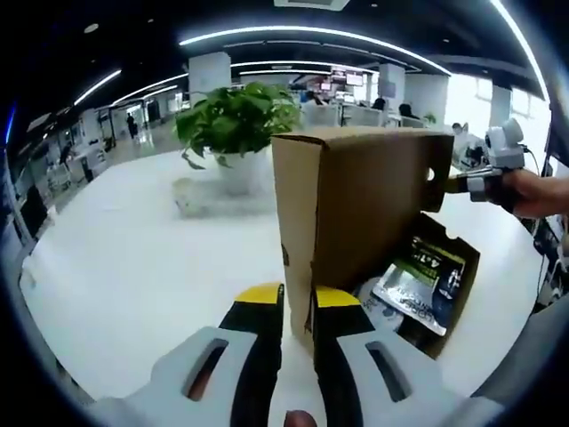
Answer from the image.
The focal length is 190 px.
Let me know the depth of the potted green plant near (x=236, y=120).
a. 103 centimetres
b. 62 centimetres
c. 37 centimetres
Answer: c
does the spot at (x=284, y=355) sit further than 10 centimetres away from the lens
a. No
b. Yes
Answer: b
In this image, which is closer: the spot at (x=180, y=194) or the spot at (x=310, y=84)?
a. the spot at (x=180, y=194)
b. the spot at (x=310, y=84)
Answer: a
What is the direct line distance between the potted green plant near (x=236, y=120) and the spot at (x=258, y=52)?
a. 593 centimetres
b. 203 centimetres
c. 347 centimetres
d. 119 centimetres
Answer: a
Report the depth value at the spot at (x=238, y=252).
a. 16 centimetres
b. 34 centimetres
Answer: b
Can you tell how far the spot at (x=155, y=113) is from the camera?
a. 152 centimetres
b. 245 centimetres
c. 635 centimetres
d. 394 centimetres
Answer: d
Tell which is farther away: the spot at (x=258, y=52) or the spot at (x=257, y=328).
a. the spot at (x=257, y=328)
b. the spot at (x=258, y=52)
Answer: b
